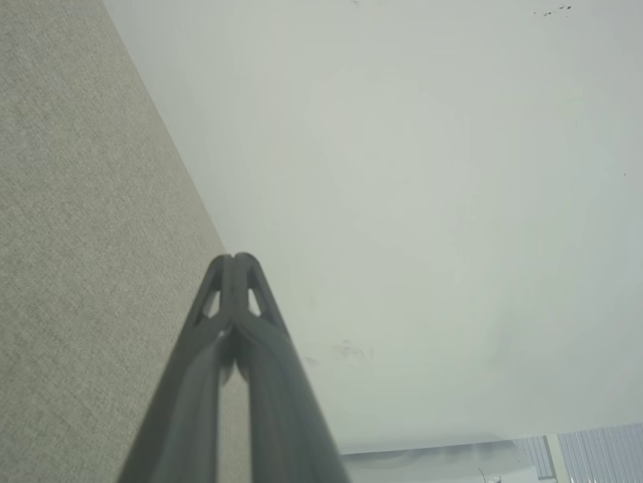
Q: Less than 440 mm between the lens and the pale wall at (458, 164)? True or false?
A: False.
Q: Is pixel (308, 253) in excess of 2000 mm from the lens? True or false?
A: False.
Q: I want to know how far pixel (612, 388) is from the camera. Report lengths in mm.
A: ~1038 mm.
Q: Quick one: depth of pixel (171, 72) (mm)?
A: ~546 mm.
Q: Is distance camera to pixel (105, 379) smaller than 100 mm? True or false?
A: False.
Q: the depth at pixel (120, 400) (mm)?
A: ~210 mm.
Q: Tell me the distance from the camera to pixel (149, 13). Report lengths in mm.
A: ~498 mm.
Q: Does pixel (163, 100) sit beyond the 430 mm mark from the camera? True or false?
A: True.
